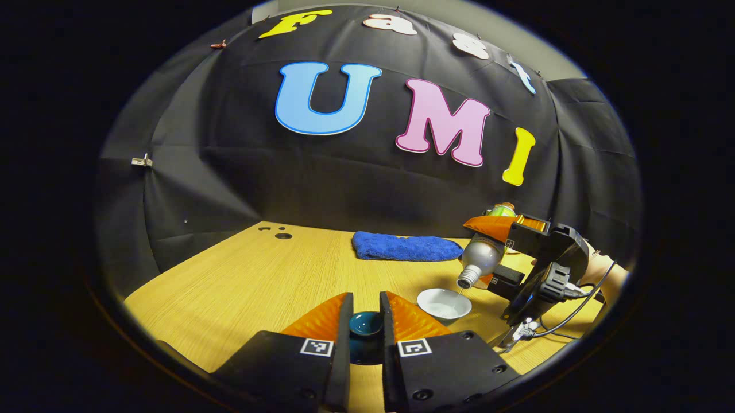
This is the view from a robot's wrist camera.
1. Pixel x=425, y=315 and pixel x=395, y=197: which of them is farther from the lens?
pixel x=395, y=197
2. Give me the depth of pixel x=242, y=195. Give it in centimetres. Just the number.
53.2
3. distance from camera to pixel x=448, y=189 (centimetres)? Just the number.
62.8
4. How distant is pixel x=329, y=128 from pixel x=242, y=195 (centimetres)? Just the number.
39.6
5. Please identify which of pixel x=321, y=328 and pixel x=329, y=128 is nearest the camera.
pixel x=321, y=328
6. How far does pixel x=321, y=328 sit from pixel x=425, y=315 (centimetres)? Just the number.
6.4
